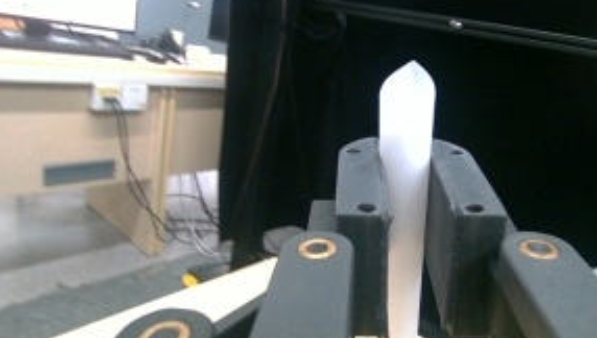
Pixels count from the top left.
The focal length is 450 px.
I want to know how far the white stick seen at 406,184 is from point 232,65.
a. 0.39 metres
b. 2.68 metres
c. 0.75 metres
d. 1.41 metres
d. 1.41 metres
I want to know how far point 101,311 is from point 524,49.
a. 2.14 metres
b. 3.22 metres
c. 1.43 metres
c. 1.43 metres
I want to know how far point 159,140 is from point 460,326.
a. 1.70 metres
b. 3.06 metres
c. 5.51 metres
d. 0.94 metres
a. 1.70 metres
